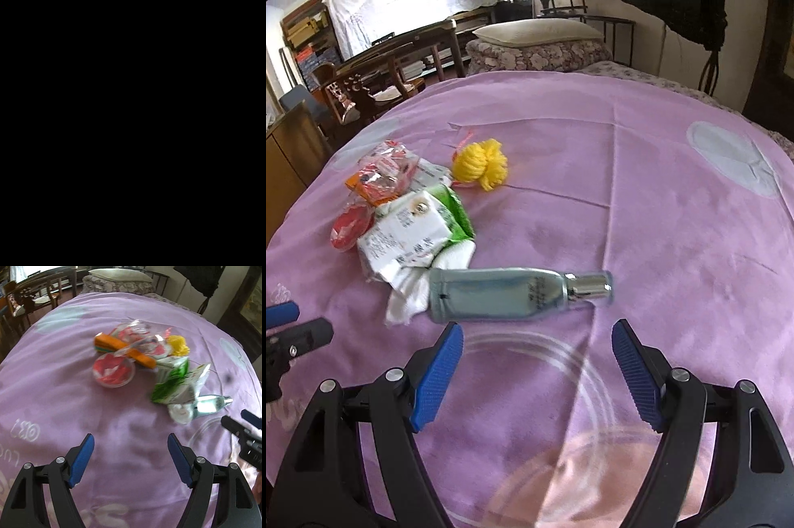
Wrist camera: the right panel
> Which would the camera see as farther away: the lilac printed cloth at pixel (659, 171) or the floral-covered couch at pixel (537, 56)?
floral-covered couch
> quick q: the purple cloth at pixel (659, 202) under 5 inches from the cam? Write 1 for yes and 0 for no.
0
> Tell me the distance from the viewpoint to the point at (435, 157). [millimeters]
268
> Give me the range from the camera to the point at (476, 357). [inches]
5.8
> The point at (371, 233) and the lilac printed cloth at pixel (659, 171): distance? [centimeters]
25.3
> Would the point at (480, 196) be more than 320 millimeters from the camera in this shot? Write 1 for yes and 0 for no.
0
